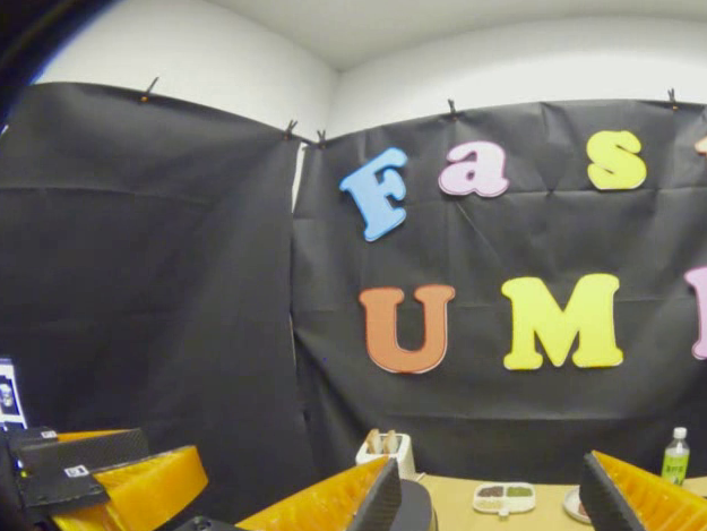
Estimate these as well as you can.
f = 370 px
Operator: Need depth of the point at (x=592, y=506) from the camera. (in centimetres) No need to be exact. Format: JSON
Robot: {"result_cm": 9}
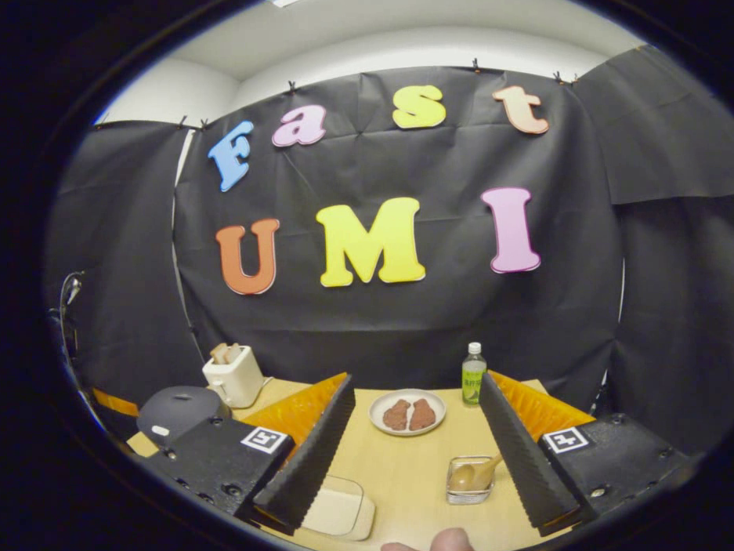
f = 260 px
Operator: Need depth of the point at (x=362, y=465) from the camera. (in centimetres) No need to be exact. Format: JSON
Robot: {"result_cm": 39}
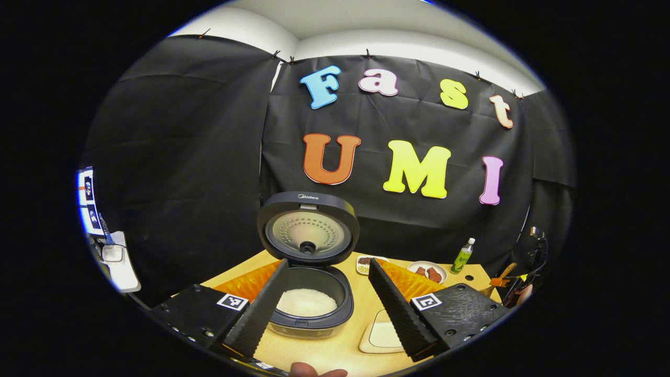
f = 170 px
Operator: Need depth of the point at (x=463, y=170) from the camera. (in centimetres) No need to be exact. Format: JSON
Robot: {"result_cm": 66}
